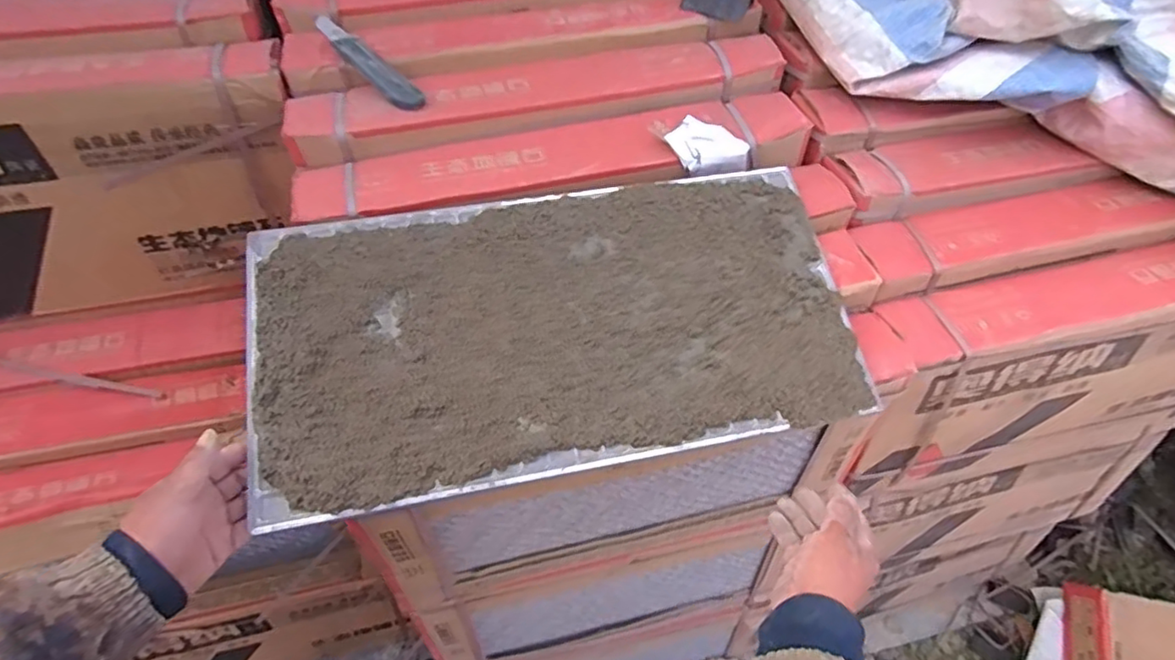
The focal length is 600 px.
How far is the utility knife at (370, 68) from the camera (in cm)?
69.8
